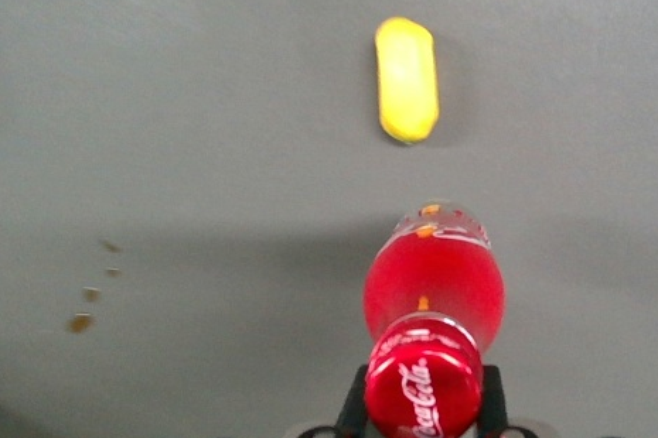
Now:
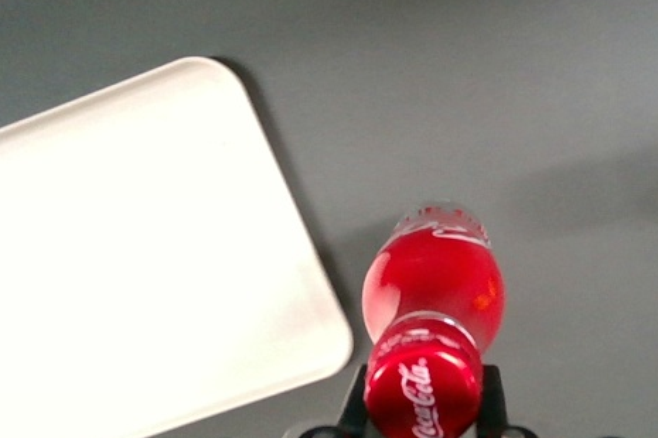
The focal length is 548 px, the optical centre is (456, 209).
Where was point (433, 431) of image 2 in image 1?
moved
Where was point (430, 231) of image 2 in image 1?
moved
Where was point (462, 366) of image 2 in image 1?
moved
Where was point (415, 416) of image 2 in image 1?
moved
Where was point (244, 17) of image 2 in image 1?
out of view
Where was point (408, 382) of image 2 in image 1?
moved
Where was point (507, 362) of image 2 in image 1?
[134, 188]
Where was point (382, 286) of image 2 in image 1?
moved
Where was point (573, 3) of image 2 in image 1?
out of view
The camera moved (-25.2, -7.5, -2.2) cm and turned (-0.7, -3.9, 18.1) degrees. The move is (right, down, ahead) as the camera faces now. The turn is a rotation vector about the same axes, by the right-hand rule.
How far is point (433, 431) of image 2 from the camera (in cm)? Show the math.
Match in image 1: it moved, so can't triangulate
Depth ≈ 12.1 cm
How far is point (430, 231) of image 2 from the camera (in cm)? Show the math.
Match in image 1: it moved, so can't triangulate
Depth ≈ 19.8 cm
